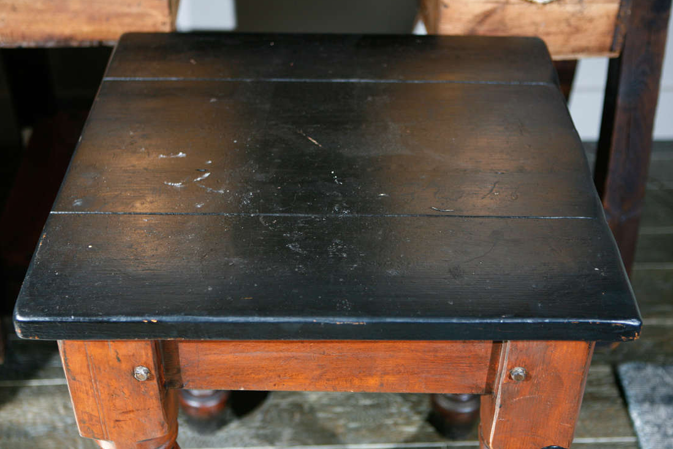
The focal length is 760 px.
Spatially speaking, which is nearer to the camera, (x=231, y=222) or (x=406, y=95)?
(x=231, y=222)

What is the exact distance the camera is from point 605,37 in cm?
117

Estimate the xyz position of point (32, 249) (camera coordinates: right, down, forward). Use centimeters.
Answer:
(-52, 4, 132)

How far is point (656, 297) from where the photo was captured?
5.08ft

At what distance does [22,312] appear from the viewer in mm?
652

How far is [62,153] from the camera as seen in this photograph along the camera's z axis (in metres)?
1.47

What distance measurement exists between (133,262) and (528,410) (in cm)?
39

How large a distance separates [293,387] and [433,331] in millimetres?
183

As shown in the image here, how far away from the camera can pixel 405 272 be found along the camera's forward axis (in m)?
0.69

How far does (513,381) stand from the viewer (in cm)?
71

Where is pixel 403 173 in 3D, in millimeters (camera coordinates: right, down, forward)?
(72, -55, 821)

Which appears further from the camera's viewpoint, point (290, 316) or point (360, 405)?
point (360, 405)

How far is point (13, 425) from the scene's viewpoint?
4.17 feet

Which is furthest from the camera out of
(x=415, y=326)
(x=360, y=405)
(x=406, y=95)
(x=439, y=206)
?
(x=360, y=405)

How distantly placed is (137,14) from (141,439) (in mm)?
660

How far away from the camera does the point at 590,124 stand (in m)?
2.02

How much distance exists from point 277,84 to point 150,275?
389mm

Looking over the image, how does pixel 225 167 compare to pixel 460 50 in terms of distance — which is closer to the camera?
pixel 225 167

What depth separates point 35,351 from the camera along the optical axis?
55.8 inches

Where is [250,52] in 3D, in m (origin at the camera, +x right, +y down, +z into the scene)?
(-0.12, -0.24, 1.05)

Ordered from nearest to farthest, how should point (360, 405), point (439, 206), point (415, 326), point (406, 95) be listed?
point (415, 326) < point (439, 206) < point (406, 95) < point (360, 405)

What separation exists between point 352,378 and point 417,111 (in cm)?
35

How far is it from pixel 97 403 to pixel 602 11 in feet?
2.95
